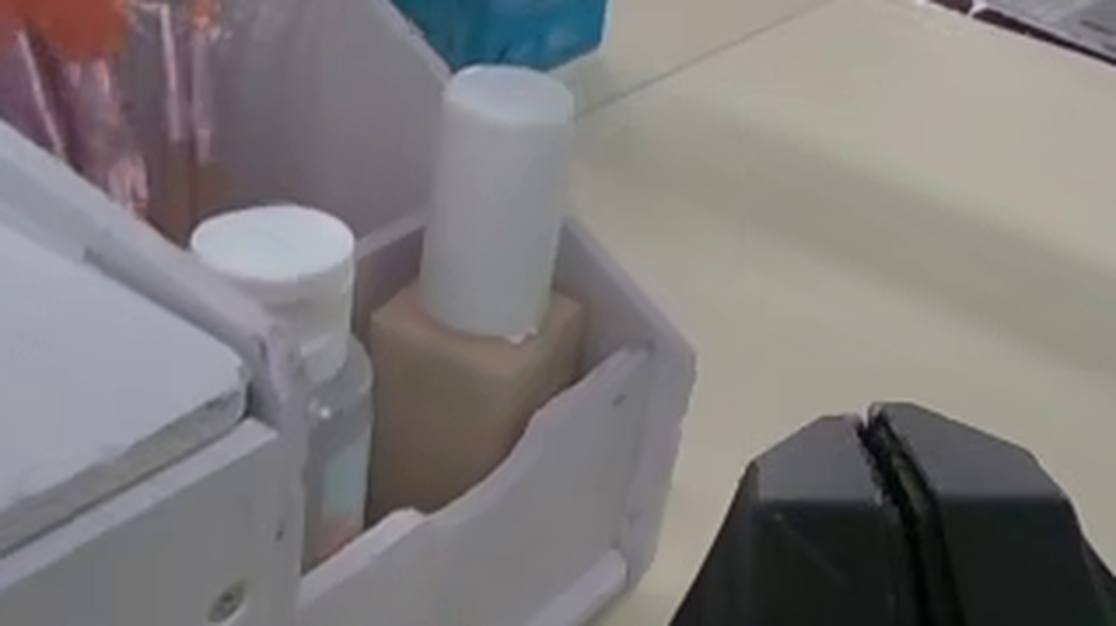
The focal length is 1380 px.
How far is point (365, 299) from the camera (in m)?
0.252
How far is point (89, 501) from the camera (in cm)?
14.8
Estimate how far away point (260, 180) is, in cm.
30.4
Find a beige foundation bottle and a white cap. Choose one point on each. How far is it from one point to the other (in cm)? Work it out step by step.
Beige foundation bottle: at (477, 347), depth ≈ 25.5 cm
White cap: at (509, 120), depth ≈ 23.8 cm
Offset in the image plane ≈ 4.1 cm
Depth offset = 25.5 − 23.8 = 1.7 cm
Distance = √(offset in the image plane² + depth offset²) = √(4.1² + 1.7²) = 4.4 cm
